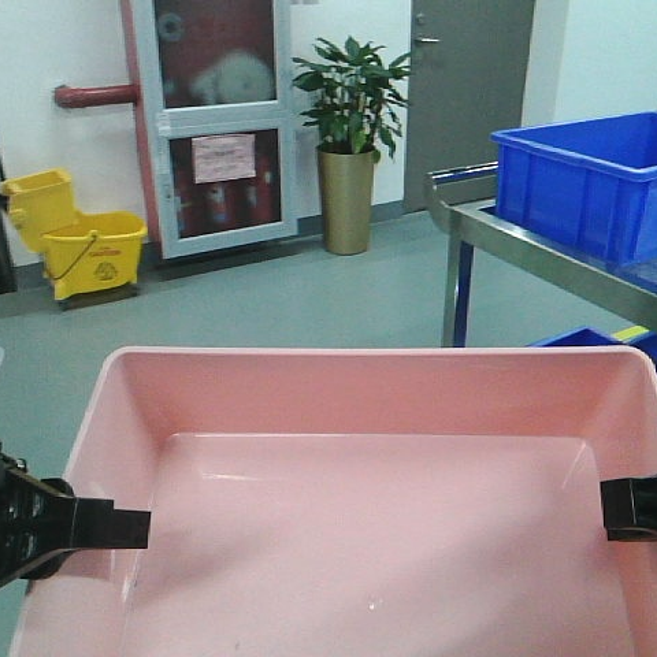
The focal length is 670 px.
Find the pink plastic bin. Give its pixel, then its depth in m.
(299, 501), 0.449 m
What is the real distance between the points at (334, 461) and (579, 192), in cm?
92.7
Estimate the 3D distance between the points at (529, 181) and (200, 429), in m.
1.01
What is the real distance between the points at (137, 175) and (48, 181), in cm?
40.7
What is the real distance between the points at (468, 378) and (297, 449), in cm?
13.6
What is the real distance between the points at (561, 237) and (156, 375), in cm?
99.6
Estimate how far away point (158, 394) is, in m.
0.44
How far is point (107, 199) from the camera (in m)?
3.21
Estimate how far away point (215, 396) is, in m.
0.44
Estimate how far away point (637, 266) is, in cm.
117.8
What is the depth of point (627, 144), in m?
1.54
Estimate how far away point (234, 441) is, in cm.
47.4
